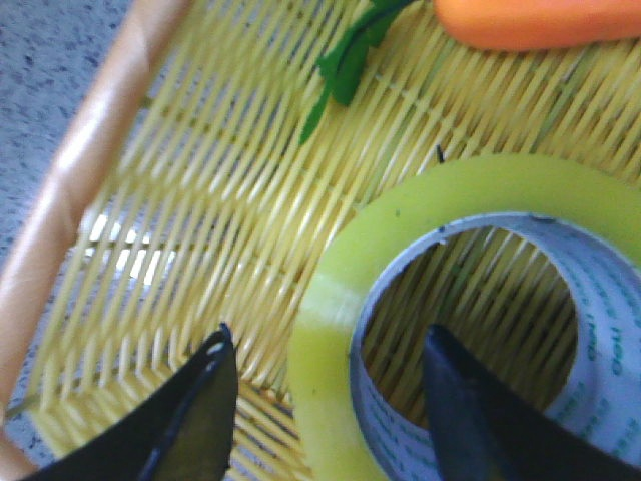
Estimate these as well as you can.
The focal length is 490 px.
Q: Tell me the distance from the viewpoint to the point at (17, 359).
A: 130 mm
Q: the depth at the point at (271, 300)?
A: 177 mm
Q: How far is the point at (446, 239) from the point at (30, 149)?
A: 163 mm
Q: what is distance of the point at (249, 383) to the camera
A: 178 mm
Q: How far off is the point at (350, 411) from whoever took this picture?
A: 125 mm
